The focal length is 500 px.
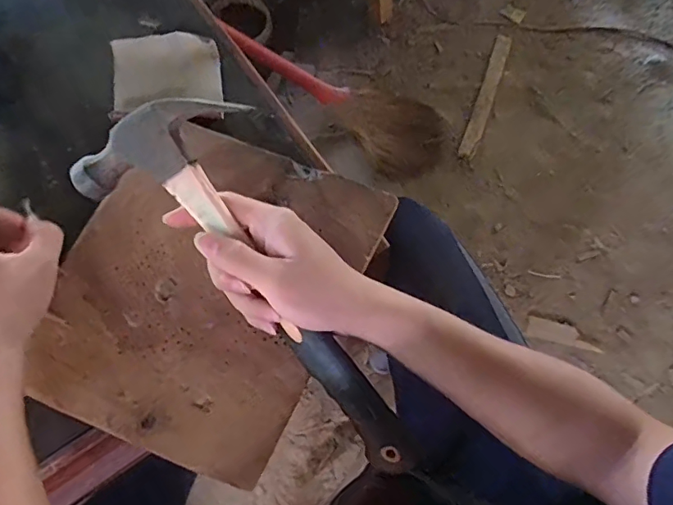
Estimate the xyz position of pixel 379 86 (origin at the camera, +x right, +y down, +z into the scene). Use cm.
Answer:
(11.4, -43.5, 131.4)

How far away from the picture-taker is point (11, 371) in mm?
330

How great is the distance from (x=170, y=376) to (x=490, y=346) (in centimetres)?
24.9

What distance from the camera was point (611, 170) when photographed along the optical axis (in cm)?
136.2

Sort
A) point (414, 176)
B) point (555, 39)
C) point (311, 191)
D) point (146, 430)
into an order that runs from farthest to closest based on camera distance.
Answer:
point (555, 39)
point (414, 176)
point (311, 191)
point (146, 430)

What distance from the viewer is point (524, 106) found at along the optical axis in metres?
1.32

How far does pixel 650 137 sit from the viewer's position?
127.9 centimetres

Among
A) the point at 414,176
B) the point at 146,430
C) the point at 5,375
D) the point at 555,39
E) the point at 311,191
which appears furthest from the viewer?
the point at 555,39

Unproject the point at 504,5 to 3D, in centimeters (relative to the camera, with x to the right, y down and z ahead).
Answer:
(43.7, -64.2, 129.3)

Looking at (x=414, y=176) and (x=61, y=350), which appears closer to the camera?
(x=61, y=350)

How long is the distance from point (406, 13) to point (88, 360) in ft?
3.84

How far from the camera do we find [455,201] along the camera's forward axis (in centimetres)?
118.1

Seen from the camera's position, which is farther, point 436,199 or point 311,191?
point 436,199

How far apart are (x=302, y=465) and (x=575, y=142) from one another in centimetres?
107.8

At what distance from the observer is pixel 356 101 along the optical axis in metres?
1.12

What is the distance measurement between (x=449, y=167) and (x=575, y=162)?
456mm

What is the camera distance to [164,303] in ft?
1.34

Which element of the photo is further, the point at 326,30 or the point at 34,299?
the point at 326,30

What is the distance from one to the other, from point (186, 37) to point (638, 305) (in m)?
1.07

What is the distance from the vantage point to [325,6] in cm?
125.2

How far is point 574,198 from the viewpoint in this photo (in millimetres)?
1453

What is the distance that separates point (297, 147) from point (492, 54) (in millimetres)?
1030

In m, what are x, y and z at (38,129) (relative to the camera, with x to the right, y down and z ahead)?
(-0.280, -0.115, 0.480)
